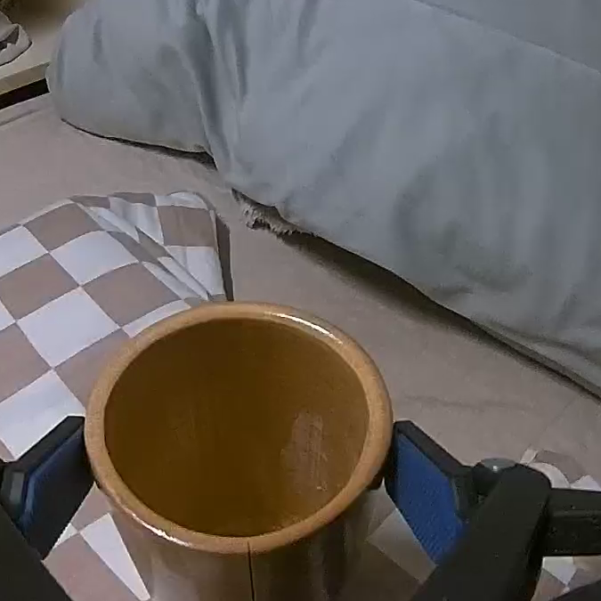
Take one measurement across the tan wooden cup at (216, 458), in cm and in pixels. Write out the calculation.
Actual size ≈ 6.0 cm
Edge pixels: (89, 458), (384, 458)
Size in the image = 384 - 89 = 295 px
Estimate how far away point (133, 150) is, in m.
0.60
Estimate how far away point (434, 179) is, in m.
0.39
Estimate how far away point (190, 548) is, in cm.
11.9
